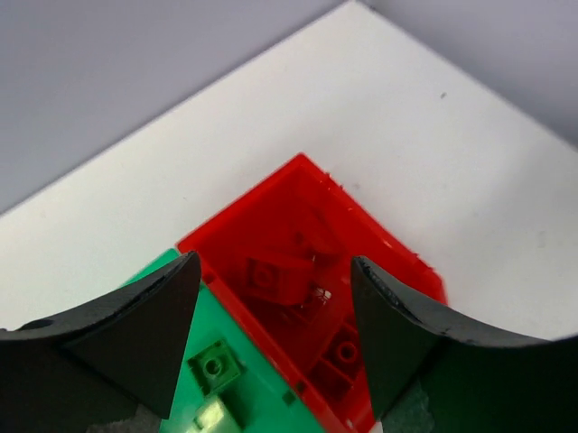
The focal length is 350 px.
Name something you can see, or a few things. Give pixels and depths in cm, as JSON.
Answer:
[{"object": "red bin", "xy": [397, 262], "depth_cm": 25.0}, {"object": "red brick", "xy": [275, 275], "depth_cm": 27.0}]

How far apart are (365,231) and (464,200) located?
154 millimetres

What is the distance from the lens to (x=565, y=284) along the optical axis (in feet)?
1.039

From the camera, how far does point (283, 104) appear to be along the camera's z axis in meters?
0.398

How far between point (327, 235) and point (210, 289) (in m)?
0.110

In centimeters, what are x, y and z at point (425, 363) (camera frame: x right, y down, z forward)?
(2.7, 2.8, 6.7)

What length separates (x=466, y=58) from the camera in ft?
1.475

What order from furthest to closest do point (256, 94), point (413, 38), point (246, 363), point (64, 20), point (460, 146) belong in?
point (413, 38), point (256, 94), point (460, 146), point (64, 20), point (246, 363)

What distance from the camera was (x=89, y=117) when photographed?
0.327m

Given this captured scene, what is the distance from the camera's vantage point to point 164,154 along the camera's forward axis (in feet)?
1.204

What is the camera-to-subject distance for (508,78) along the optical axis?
425 millimetres

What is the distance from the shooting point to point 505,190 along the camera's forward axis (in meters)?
0.357

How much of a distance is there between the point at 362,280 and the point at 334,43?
1.307 ft

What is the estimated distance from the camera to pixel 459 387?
0.055 m

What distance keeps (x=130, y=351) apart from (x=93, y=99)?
0.304m

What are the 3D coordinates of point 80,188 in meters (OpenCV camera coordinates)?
(-0.206, -0.031, 0.349)

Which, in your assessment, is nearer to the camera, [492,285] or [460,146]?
[492,285]
